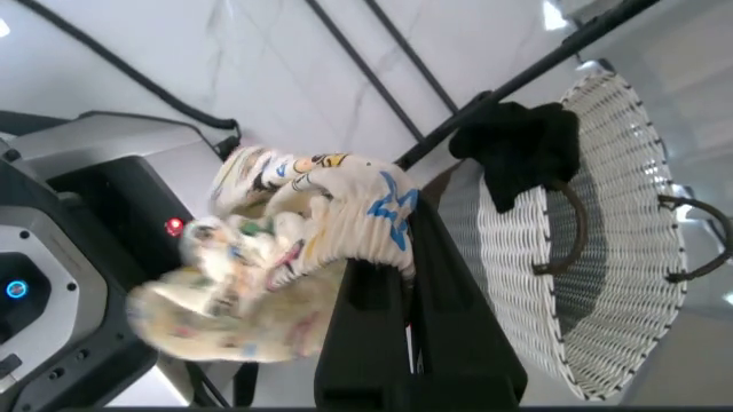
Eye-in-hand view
Question: Estimate the distance that separates the surface at (667, 362) and the surface at (347, 128).
Answer: 118.2 cm

Question: Where along the depth axis is the surface at (654, 364), counting from the camera?
Answer: 112.2 cm

Question: Depth comparison between the surface at (514, 147) and the surface at (375, 105): which is farther?
Answer: The surface at (375, 105)

